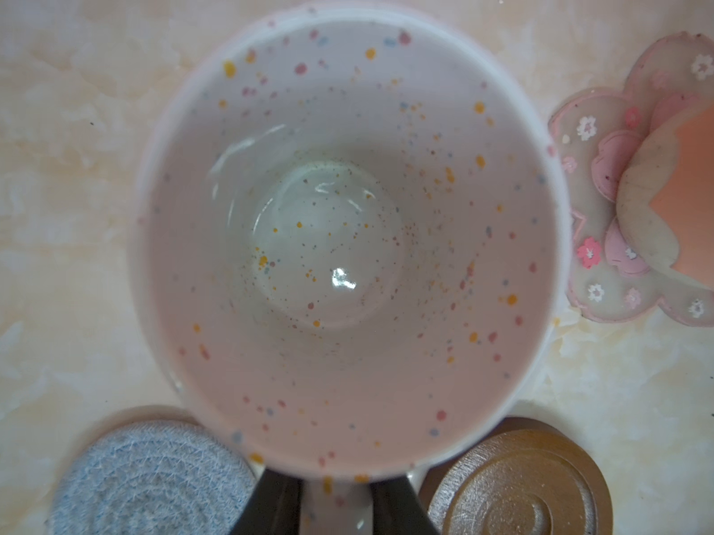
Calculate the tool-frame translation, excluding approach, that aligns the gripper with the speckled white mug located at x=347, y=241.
Right: 8 mm and up: 34 mm.
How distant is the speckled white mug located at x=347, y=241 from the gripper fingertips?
Approximately 74 mm.
